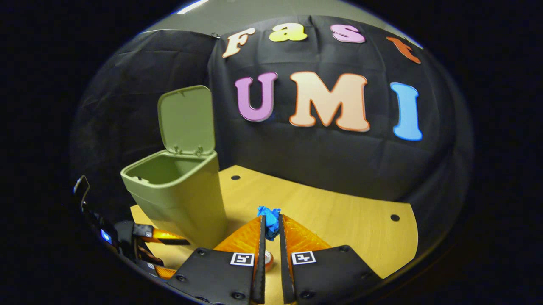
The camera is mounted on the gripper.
### Which has the larger distance to the camera, the desktop at (339, 220) or the open lid at (185, 119)? Use a full sentence.
Looking at the desktop at (339, 220) and the open lid at (185, 119), the one further back is the desktop.

### Guess how far the crumpled paper at (269, 220) is from the lens. In centimetres, please. Use a full sentence.
The crumpled paper at (269, 220) has a depth from the camera of 12.4 cm.

### Is the camera more than 10 cm away from the bin at (182, 199)? Return a boolean.
true

### How far off is the desktop at (339, 220) from the open lid at (185, 119) (centimetres)? Use a full sentence.
The distance separating the open lid at (185, 119) and the desktop at (339, 220) is roughly 63.4 cm.

### Which is nearer to us in this shot, point (281, 158) or point (166, 123)? Use a full sentence.
Of point (281, 158) and point (166, 123), the shallower in depth is point (166, 123).

### At what distance from the camera does point (236, 64) appear (centimetres)? Use a full sentence.
Point (236, 64) lies at roughly 70.6 cm from the camera.

### Verify: point (185, 160) has smaller depth from the camera than point (334, 99). Return a boolean.
true

